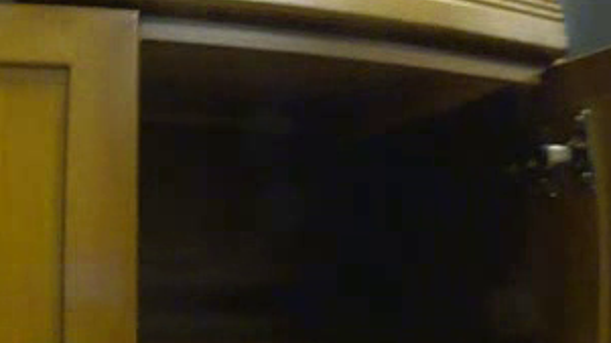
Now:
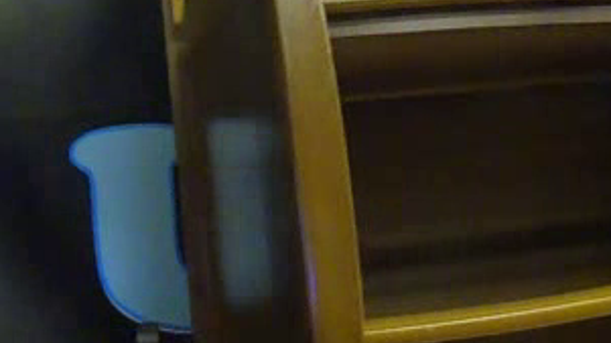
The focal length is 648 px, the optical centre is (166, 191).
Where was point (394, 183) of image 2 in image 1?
hidden
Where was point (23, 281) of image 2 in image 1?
out of view
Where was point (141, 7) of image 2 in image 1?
out of view
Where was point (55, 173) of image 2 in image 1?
out of view
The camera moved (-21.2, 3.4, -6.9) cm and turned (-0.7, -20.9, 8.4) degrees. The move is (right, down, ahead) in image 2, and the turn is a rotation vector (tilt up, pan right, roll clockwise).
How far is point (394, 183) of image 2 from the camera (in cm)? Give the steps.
In image 1: hidden, so can't triangulate
Depth ≈ 75.1 cm
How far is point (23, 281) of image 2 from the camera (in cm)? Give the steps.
In image 1: out of view, so can't triangulate
Depth ≈ 93.0 cm
